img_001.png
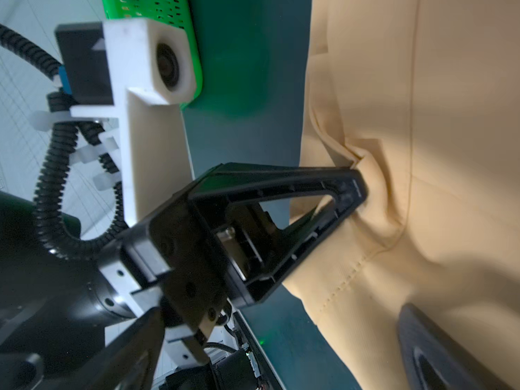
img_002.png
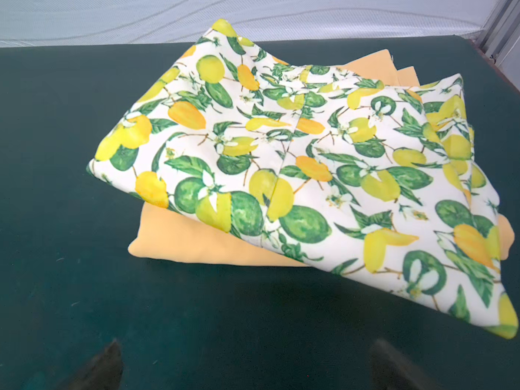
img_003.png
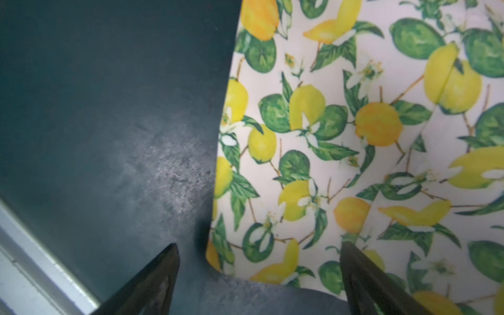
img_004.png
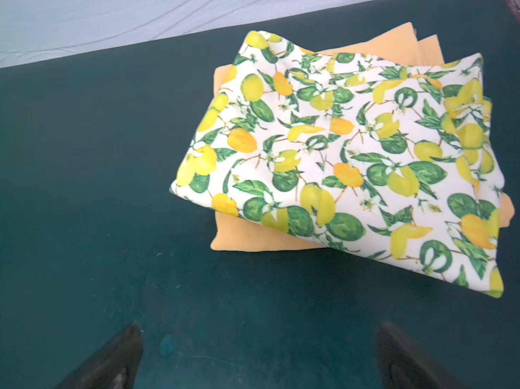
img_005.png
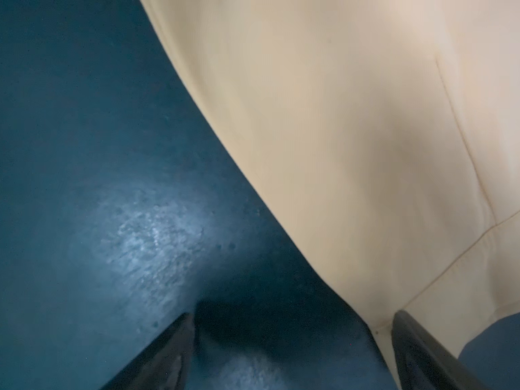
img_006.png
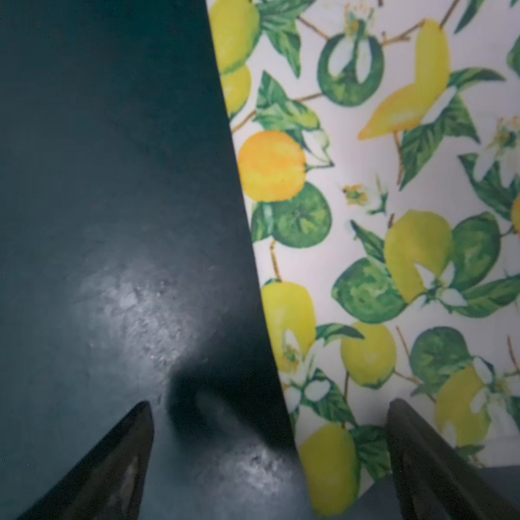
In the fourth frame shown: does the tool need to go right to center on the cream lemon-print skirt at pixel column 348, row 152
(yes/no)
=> Yes.
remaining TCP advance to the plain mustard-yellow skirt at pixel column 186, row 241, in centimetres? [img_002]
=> 7.9cm.
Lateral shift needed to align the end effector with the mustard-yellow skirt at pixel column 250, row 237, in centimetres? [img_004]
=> Left: 0.3cm.
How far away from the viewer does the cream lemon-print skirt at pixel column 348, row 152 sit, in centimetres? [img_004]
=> 19.1cm.
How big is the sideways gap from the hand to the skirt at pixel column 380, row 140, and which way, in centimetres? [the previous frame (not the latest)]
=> Right: 4.6cm.
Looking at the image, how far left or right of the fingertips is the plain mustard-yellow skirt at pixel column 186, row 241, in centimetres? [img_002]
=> Left: 3.5cm.
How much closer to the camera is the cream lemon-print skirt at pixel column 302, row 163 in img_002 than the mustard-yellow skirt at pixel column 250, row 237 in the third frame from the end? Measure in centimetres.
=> 5.6cm.
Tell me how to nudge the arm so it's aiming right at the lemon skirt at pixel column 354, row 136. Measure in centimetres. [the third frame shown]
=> Right: 6.1cm / up: 4.6cm.
